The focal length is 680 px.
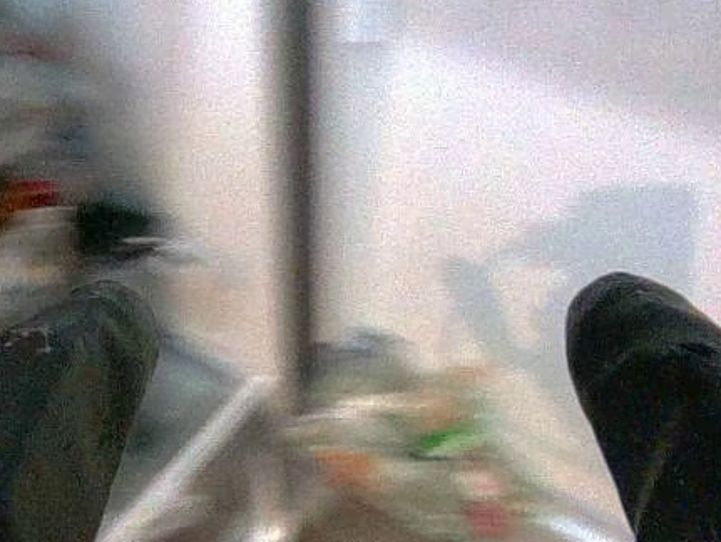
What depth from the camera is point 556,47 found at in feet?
1.016

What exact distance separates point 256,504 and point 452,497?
36.0cm

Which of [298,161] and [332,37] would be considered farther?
[298,161]

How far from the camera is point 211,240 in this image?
516 millimetres

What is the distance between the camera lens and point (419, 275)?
0.430m

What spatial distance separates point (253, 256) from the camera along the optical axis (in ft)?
1.658

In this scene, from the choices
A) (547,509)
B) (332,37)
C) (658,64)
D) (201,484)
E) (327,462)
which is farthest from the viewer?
(201,484)

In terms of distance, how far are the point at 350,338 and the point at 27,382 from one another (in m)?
0.428

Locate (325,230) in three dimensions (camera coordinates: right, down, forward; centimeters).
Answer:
(-2.3, -2.7, 45.0)

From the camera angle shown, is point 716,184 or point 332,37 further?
point 332,37

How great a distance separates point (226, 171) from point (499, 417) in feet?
0.821

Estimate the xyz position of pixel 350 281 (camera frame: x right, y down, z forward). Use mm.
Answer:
(-7, 8, 464)

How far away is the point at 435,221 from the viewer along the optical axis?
40.0 cm

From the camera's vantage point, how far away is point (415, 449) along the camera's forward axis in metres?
0.437

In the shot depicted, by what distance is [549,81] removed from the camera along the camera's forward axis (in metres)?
0.319

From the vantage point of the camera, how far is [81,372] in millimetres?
71

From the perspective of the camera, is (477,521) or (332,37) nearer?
(332,37)

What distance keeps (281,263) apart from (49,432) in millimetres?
430

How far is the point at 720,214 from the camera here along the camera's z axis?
315 millimetres

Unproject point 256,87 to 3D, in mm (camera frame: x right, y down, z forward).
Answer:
(-64, -112, 416)

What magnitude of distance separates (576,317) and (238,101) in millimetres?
361

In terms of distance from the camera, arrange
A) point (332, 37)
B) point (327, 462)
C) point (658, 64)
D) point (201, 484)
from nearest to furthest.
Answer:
point (658, 64) < point (332, 37) < point (327, 462) < point (201, 484)
